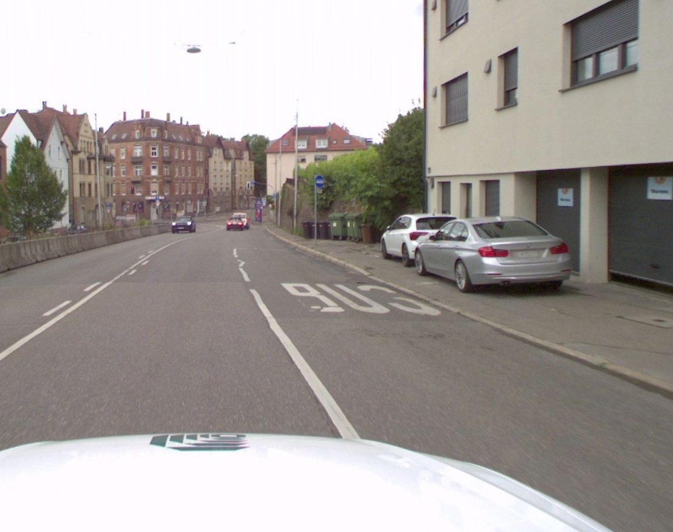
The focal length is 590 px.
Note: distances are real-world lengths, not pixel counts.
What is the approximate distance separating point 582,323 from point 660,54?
483 centimetres

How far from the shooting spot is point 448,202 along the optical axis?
824 inches

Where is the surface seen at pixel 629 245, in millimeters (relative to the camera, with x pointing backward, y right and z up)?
(-12812, 5249, 450)

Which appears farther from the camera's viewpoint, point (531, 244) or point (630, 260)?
point (630, 260)

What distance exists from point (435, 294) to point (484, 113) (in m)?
7.19

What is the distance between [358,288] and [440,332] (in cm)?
483

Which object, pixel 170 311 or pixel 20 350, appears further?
pixel 170 311

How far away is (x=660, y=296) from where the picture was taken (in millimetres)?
11195

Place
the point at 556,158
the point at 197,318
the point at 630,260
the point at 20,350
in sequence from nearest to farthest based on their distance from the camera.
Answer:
the point at 20,350 → the point at 197,318 → the point at 630,260 → the point at 556,158

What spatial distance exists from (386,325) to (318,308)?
1655 mm

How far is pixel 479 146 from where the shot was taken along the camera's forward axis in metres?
17.6

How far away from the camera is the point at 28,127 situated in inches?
2343

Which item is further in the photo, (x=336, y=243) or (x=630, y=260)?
(x=336, y=243)

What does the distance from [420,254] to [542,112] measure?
410cm

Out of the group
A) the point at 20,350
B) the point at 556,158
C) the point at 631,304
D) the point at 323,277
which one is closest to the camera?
the point at 20,350

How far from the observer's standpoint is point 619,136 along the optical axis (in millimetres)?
11801

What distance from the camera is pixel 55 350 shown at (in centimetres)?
592

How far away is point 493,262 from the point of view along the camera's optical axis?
38.4ft

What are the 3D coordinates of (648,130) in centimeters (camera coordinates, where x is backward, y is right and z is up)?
(-1106, 489, 226)

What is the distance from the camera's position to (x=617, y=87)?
11782 millimetres

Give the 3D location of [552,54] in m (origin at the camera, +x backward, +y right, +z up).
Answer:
(-13.78, 4.41, 4.54)

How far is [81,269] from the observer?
15677 mm

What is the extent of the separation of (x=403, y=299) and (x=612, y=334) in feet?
12.0
